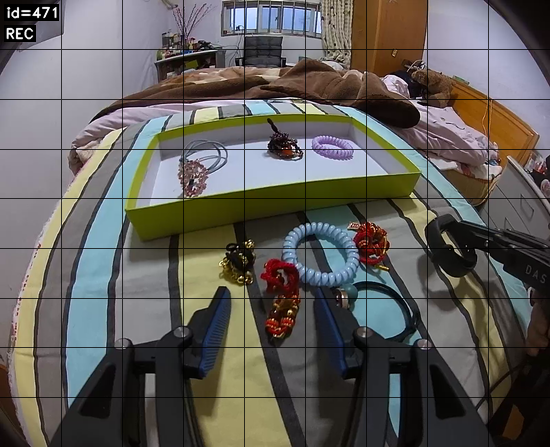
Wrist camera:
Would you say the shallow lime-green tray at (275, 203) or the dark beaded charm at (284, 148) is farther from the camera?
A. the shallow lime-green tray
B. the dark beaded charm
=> B.
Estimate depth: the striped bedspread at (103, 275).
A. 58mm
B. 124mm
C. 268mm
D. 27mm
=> B.
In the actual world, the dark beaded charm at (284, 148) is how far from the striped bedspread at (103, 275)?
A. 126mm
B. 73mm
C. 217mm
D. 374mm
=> C.
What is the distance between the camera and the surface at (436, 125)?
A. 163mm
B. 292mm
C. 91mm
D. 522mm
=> D.
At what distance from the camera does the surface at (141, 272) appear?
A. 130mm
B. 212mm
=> A.
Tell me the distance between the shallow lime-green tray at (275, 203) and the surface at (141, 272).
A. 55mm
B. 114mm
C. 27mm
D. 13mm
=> B.
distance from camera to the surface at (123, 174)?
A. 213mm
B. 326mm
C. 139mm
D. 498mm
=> A.
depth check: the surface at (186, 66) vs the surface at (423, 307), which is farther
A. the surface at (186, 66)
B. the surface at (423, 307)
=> A.
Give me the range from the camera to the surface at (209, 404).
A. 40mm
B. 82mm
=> B.
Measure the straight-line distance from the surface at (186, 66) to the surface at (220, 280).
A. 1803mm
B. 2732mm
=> B.
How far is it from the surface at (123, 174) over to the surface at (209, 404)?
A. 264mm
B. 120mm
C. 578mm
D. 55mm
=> A.
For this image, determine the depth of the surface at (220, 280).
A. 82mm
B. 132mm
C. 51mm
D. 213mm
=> B.
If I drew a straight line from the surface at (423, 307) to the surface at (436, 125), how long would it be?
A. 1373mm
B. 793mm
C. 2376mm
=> B.
